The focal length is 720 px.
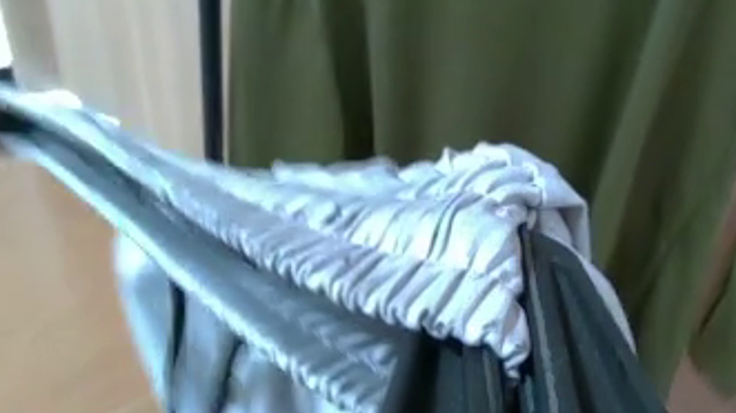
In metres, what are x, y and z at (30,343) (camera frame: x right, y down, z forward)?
(-0.503, 0.208, 1.122)

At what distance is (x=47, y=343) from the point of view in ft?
3.678

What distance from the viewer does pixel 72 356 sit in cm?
109.9

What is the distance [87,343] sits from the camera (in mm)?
1117

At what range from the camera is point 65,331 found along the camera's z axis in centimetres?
113.6

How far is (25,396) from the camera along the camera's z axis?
104.4 cm

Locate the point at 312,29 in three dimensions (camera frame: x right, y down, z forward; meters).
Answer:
(-0.032, -0.107, 0.461)

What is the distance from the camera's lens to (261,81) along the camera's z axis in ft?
1.594

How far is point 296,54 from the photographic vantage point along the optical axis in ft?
1.559

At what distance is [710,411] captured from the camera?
727 millimetres

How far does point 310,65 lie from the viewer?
48.0 cm
